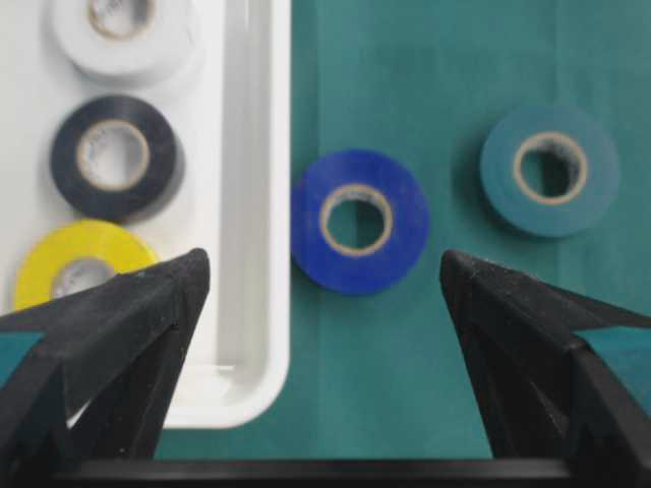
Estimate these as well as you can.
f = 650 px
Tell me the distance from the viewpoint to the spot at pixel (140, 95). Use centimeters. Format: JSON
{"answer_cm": 36.2}
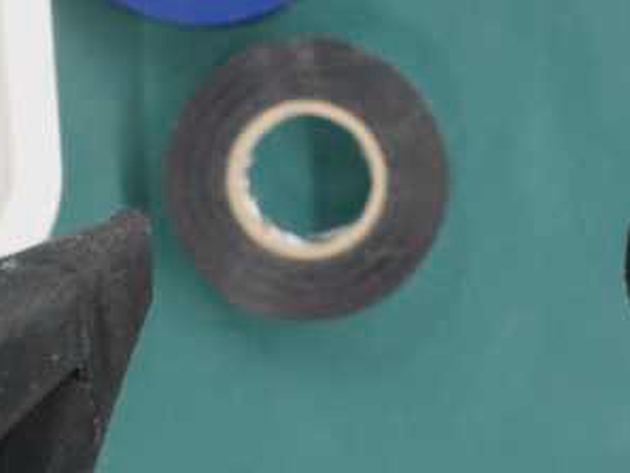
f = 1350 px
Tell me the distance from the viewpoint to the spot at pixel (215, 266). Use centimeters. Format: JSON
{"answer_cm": 31.8}
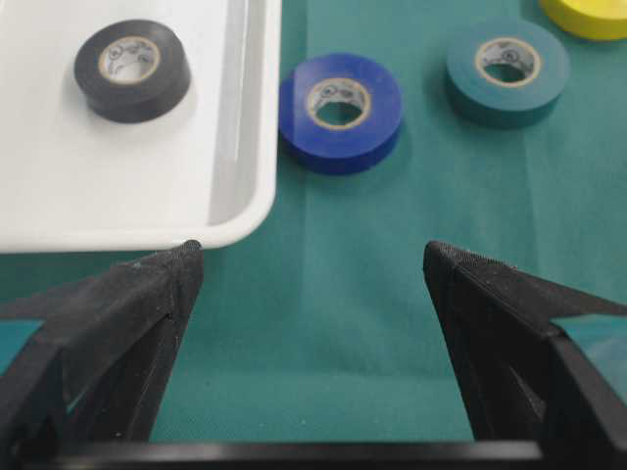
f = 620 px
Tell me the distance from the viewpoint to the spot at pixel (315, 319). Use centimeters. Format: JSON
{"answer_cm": 31.8}
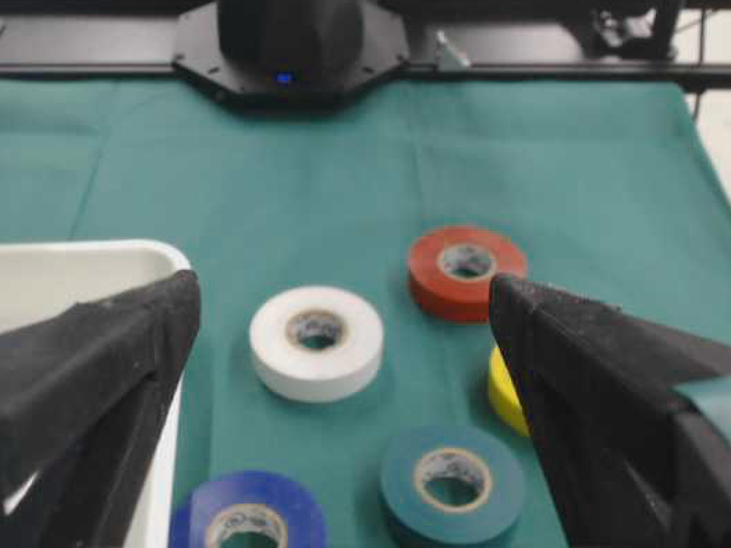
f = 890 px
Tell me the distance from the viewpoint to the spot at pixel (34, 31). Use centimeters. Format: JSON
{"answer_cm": 81.4}
